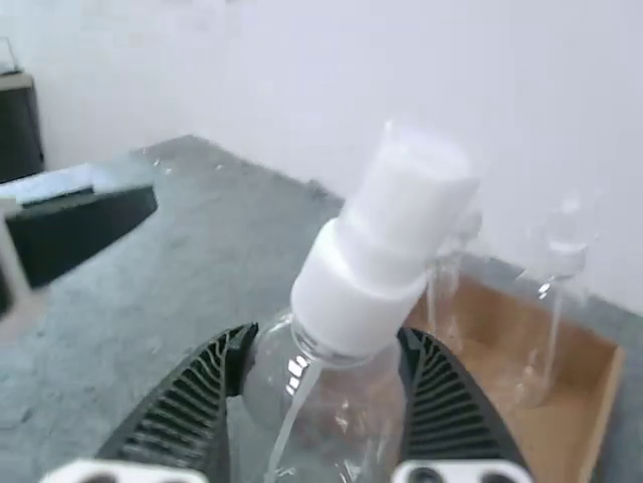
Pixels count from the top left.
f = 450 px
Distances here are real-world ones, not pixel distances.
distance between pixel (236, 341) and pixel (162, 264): 392mm
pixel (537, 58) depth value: 445mm
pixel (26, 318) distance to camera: 148mm
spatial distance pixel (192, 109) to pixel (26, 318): 708mm
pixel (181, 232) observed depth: 531mm
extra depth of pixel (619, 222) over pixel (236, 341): 353mm
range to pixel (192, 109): 793mm
